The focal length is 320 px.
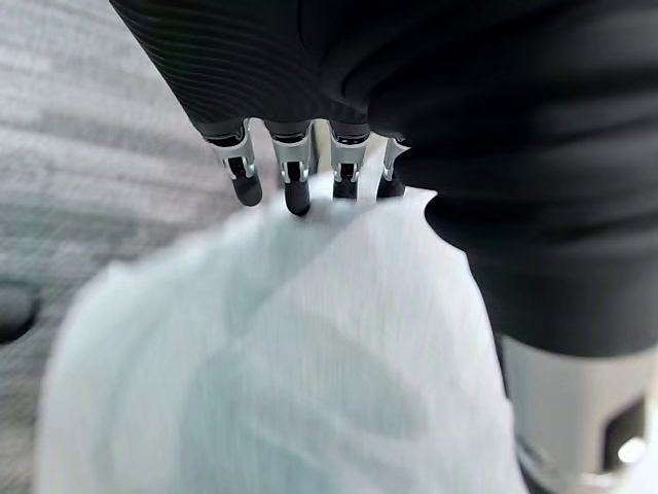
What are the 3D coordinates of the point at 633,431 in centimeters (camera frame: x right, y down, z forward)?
(5.8, 3.3, 6.2)

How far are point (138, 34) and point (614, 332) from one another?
112mm

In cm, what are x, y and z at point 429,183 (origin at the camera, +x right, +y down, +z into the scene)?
(1.9, -1.7, 6.6)

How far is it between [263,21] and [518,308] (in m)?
0.07

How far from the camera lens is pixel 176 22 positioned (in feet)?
0.21

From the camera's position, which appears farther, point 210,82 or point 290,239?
point 290,239

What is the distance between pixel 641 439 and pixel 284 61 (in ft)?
0.35

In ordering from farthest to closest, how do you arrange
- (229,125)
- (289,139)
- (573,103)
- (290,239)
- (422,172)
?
(290,239)
(289,139)
(229,125)
(422,172)
(573,103)

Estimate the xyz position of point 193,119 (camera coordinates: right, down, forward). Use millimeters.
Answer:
(-46, -47, 104)

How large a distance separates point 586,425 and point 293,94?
0.10 meters

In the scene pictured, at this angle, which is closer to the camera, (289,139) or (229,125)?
(229,125)

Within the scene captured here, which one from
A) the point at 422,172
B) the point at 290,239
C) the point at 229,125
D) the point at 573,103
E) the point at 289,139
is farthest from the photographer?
the point at 290,239

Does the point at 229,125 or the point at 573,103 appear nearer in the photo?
the point at 573,103

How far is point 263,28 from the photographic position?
0.06 meters

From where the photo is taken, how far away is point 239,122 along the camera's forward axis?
0.11m

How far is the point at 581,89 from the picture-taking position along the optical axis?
0.139 ft

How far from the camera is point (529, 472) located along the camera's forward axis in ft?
0.26

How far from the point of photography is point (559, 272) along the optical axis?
0.06 m

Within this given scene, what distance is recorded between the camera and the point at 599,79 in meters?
0.04

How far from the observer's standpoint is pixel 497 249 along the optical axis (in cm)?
6.0

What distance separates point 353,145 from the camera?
0.14 metres

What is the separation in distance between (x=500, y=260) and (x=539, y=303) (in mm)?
10
